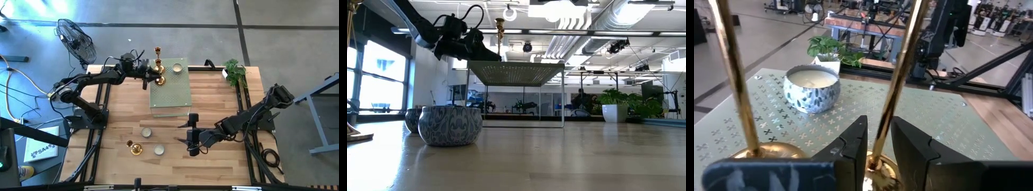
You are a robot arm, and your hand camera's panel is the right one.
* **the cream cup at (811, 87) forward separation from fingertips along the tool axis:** 8.0 cm
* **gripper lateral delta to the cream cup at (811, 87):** 6.7 cm left
